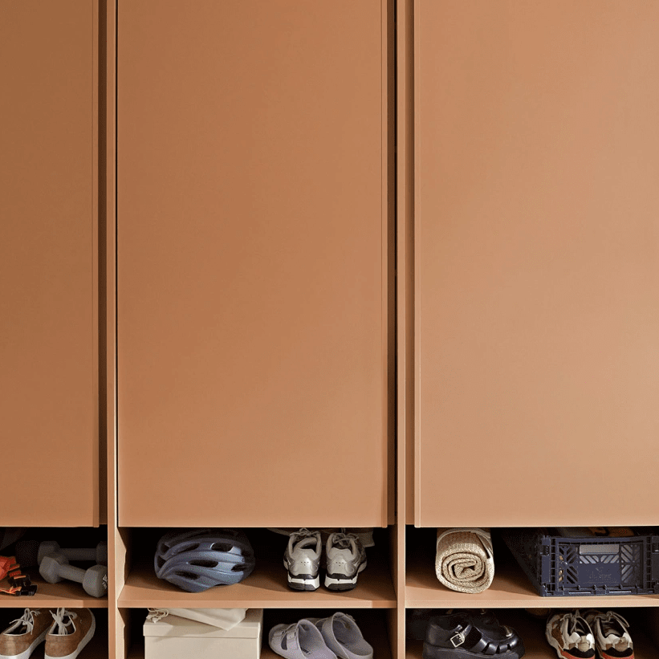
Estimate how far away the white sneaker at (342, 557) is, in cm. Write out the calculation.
Edge pixels: (343, 530), (343, 591)
Physical size parallel to the image plane ≈ 16.2 cm
Size in the image = 591 − 530 = 61 px
Focal length ≈ 920 px
Depth = focal length × physical size / size in the image = 920 × 16.2 / 61 = 244.3 cm
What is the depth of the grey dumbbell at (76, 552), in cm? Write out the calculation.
Edge pixels: (37, 552), (106, 552)
Physical size parallel to the image plane ≈ 19.1 cm
Size in the image = 106 − 37 = 69 px
Depth = focal length × physical size / size in the image = 920 × 19.1 / 69 = 254.7 cm
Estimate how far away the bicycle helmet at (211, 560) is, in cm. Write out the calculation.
Edge pixels: (154, 560), (255, 560)
Physical size parallel to the image plane ≈ 26.9 cm
Size in the image = 255 − 154 = 101 px
Depth = focal length × physical size / size in the image = 920 × 26.9 / 101 = 245.0 cm
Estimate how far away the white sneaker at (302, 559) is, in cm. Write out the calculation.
Edge pixels: (304, 528), (300, 591)
Physical size parallel to the image plane ≈ 16.8 cm
Size in the image = √((304 − 300)² + (591 − 528)²) = 63 px
Depth = focal length × physical size / size in the image = 920 × 16.8 / 63 = 245.3 cm
